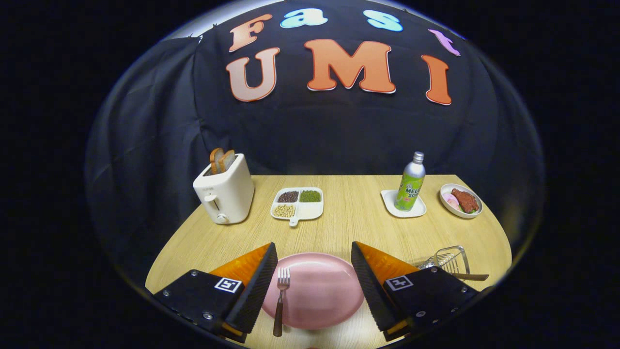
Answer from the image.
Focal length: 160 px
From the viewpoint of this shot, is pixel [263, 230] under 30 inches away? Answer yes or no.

yes

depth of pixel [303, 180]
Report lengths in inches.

Looks like 25.3 inches.

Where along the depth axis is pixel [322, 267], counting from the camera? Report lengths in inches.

Close to 11.1 inches.

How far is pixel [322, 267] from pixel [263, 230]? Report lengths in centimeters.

The distance is about 20.3 centimeters.

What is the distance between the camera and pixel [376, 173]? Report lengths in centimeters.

About 70.6 centimeters from the camera.

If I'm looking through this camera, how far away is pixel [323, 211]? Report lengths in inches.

That's 18.3 inches.

